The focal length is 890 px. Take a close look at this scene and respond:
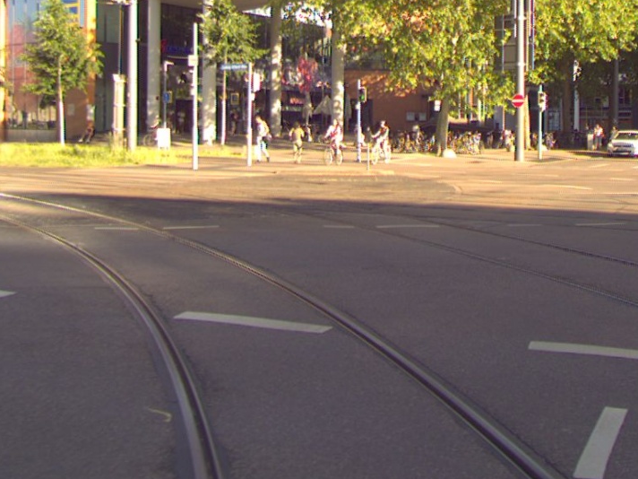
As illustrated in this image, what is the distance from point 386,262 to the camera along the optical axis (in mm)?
9400

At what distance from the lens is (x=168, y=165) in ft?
90.5

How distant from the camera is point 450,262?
9602mm

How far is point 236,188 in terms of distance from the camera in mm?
19143

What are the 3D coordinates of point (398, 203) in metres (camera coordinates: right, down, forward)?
(1.43, -0.63, 16.09)

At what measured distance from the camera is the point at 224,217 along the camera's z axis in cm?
1330

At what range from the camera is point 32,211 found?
14119mm

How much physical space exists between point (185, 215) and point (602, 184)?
39.2ft

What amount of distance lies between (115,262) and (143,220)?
3.68 m

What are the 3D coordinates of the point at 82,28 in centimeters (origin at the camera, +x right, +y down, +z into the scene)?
(-1542, -1325, 5729)

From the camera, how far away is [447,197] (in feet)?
56.4

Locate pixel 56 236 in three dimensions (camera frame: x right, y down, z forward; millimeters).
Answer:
(-3255, -51, 11251)

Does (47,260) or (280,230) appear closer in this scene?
(47,260)

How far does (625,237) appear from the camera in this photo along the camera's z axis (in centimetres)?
1184

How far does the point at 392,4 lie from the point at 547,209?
29.3m

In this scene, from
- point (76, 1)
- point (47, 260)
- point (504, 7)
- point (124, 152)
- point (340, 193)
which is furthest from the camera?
point (76, 1)

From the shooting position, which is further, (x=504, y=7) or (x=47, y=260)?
(x=504, y=7)

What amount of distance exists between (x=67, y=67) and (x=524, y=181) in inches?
1320

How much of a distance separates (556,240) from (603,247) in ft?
2.48

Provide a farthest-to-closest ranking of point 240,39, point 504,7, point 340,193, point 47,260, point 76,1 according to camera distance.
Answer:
1. point 76,1
2. point 504,7
3. point 240,39
4. point 340,193
5. point 47,260

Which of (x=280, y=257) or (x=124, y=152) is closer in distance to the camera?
(x=280, y=257)

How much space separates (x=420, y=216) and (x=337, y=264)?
495 centimetres

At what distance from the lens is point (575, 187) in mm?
20358
